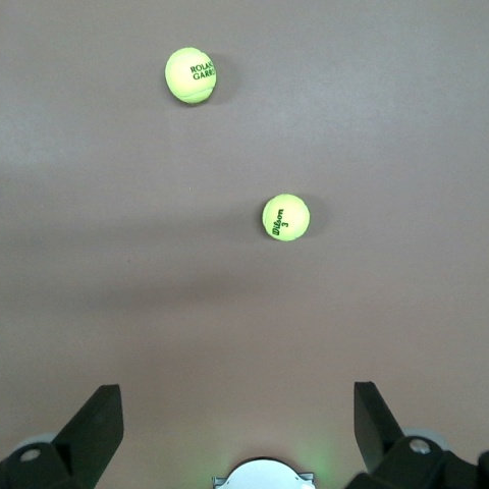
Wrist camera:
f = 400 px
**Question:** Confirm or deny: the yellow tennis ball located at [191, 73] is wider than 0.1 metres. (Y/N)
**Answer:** N

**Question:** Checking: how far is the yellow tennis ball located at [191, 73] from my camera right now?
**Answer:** 51 centimetres

